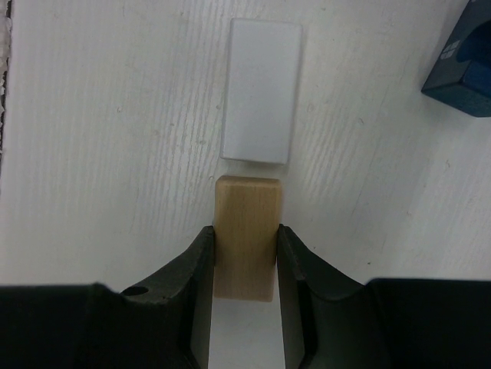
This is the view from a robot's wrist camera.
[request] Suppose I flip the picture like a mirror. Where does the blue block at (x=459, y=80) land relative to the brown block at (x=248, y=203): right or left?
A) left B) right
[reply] A)
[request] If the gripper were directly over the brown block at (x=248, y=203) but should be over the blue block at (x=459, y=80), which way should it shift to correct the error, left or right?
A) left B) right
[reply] B)
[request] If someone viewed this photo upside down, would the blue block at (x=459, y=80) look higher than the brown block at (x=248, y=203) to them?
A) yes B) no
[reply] B)
